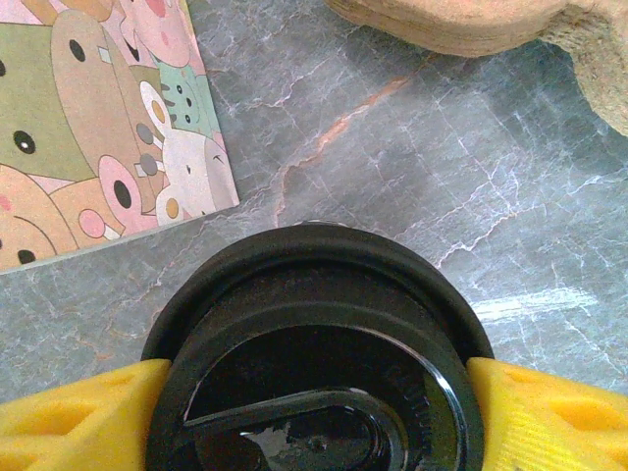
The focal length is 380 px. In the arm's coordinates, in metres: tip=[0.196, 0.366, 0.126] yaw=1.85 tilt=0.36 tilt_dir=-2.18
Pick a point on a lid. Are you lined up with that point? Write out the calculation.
Lid: pixel (314, 285)
Going straight down, the gripper lands at: (319, 376)
Error right in the picture ≈ 0.001 m
Error up in the picture ≈ 0.027 m
Picture right, in the arm's axes = (cos(yaw), sin(yaw)) = (cos(1.85), sin(1.85)) = (-0.276, 0.961)
Picture up, in the arm's axes = (-sin(yaw), cos(yaw)) = (-0.961, -0.276)
Move = error right * picture right + error up * picture up = 0.001 * (-0.276, 0.961) + 0.027 * (-0.961, -0.276) = (-0.026, -0.006) m
Target = tip + move = (0.196, 0.366) + (-0.026, -0.006) = (0.170, 0.360) m
Length of the move = sqrt((-0.026)^2 + (-0.006)^2) = 0.027 m
Lined up (within 0.02 m)? 0.027 >= 0.02, so no
